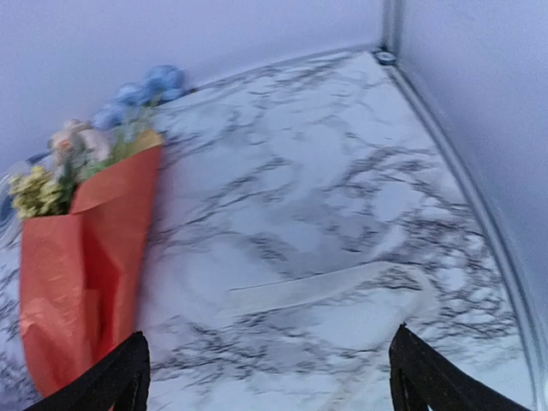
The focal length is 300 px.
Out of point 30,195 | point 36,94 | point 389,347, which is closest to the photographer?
point 389,347

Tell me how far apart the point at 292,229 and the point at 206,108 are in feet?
0.74

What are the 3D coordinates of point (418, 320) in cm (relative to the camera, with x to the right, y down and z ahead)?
(13.1, 10.1, 21.9)

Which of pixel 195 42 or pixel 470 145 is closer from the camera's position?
pixel 470 145

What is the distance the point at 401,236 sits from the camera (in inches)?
10.18

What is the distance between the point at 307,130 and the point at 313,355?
245mm

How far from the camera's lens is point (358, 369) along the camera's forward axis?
0.694ft

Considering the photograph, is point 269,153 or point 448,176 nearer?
point 448,176

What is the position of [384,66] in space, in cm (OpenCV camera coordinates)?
(17.6, -20.5, 38.8)

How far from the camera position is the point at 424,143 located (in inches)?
11.88

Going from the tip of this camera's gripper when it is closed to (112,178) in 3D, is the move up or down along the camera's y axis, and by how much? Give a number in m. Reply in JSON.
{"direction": "up", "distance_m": 0.075}

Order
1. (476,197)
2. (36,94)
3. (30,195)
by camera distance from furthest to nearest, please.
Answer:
1. (36,94)
2. (30,195)
3. (476,197)

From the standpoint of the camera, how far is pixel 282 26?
389mm

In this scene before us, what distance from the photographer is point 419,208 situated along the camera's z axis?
26.7cm

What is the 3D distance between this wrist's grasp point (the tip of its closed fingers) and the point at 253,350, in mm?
164

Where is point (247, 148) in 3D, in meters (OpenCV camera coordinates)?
(-0.024, -0.065, 0.348)

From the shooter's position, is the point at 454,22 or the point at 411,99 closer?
the point at 454,22

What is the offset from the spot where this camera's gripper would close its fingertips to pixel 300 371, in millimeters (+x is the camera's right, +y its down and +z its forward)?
(27, 90, 127)

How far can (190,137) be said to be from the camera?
380 mm

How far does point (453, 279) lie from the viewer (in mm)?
227

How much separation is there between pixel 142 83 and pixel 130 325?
0.36 metres

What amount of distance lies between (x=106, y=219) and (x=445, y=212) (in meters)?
0.32

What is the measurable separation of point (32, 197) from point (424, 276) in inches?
18.45

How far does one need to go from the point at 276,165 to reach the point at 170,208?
0.13 meters

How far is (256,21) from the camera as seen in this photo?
376 mm

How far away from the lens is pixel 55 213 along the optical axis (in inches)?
12.24

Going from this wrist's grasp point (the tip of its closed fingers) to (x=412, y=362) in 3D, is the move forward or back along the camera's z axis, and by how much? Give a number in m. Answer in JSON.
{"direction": "back", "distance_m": 0.018}
